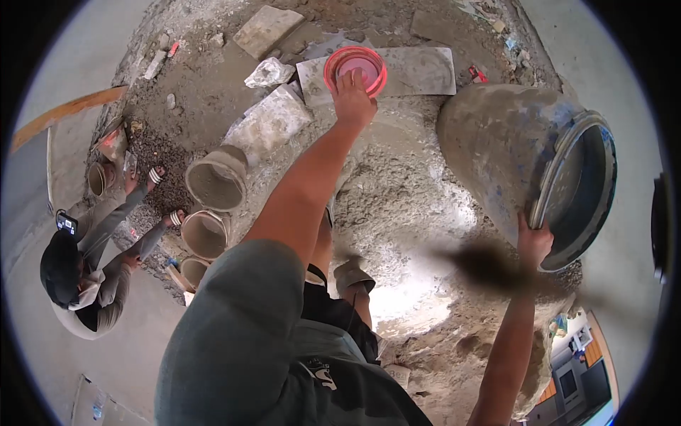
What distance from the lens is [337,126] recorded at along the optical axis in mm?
367

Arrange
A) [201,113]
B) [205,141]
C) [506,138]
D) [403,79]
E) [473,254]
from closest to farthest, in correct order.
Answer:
1. [506,138]
2. [403,79]
3. [201,113]
4. [205,141]
5. [473,254]

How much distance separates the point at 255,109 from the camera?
2.445ft

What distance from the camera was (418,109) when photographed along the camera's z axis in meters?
0.772

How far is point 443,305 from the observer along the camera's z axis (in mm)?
1676

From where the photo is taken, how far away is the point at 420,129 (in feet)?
2.794

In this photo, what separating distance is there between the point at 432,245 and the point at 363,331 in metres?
0.954

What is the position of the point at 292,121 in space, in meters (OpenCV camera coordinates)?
(-0.171, -0.429, 0.787)

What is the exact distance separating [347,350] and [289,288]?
0.979 feet

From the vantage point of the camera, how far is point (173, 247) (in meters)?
1.456

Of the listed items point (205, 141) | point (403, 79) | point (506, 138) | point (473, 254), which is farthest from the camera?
point (473, 254)

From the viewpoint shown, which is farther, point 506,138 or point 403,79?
point 403,79

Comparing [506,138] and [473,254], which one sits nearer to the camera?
[506,138]

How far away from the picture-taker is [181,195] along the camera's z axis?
1.202 meters

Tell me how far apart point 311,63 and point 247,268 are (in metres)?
0.820

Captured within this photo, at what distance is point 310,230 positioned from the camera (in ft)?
0.826

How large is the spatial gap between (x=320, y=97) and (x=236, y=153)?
1.396 feet

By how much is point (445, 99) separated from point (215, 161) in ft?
3.030

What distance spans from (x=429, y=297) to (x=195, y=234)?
1.744 meters

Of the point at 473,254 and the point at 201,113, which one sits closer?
the point at 201,113

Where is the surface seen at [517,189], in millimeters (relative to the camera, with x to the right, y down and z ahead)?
(387, -85, 338)

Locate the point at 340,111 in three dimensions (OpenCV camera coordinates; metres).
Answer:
(0.011, -0.244, 0.409)

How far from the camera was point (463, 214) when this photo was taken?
112.9cm
